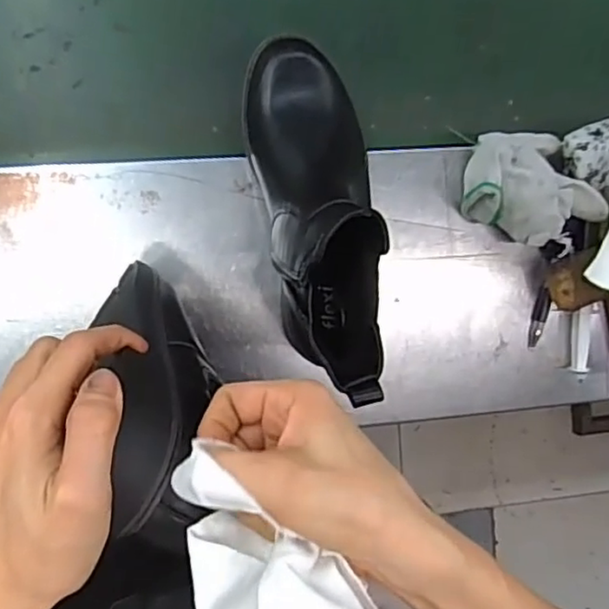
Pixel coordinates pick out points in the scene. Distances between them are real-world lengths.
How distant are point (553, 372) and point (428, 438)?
852 mm

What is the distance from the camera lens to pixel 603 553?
1.527 m

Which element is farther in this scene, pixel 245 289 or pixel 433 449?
pixel 433 449

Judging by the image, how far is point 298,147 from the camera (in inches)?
17.80

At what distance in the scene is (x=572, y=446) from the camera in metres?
1.456

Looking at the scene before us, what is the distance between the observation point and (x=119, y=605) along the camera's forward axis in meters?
0.316

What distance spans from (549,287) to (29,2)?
48.0cm

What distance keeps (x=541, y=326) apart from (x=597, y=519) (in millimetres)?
1186

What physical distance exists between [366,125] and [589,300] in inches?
9.39

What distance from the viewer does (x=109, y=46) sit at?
0.524 m

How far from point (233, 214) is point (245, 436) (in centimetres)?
24.5

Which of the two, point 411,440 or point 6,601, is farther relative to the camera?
point 411,440

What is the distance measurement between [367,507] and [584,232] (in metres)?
0.373

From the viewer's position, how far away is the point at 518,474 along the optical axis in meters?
1.449

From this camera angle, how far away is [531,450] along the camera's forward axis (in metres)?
1.446

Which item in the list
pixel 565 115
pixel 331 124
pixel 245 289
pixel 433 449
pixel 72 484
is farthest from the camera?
pixel 433 449

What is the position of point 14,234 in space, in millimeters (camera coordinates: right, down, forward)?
(-224, -54, 491)

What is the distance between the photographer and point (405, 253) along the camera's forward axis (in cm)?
53.4

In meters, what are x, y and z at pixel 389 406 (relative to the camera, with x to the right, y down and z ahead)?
(0.073, 0.087, 0.549)

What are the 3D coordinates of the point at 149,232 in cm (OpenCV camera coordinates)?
(-12.3, -5.7, 50.8)

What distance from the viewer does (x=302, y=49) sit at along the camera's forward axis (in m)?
0.471

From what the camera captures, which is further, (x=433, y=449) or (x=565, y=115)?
(x=433, y=449)

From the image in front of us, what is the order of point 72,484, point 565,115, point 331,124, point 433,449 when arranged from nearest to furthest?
point 72,484, point 331,124, point 565,115, point 433,449
